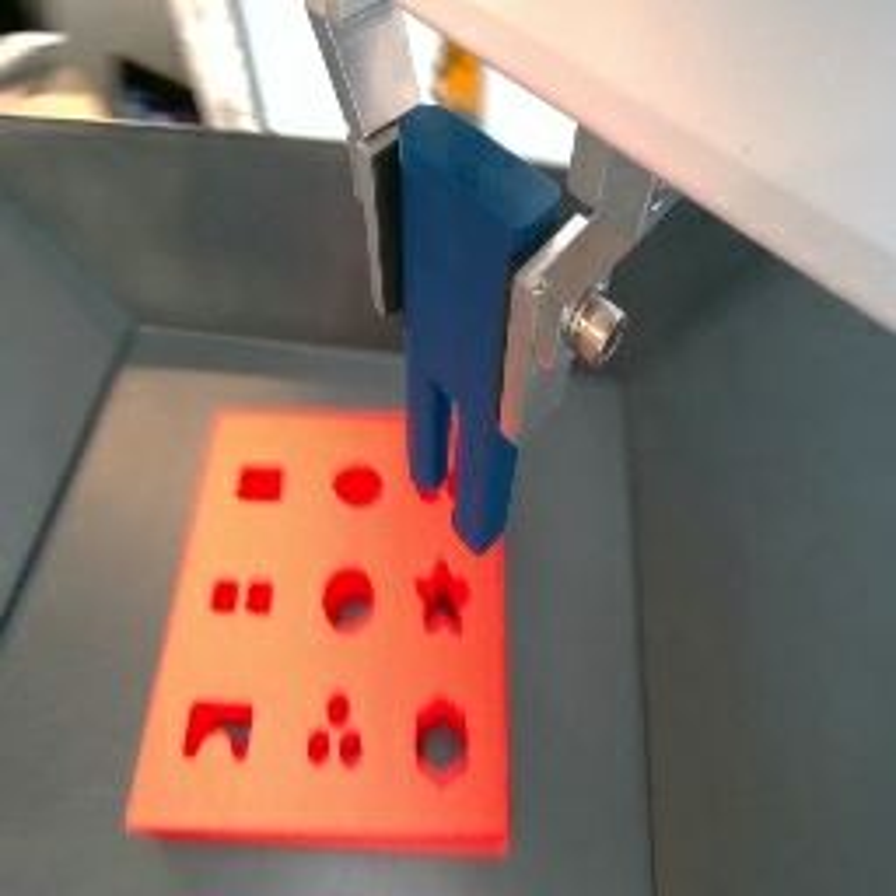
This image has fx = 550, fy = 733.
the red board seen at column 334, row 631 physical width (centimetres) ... 23
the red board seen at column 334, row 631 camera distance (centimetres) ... 37
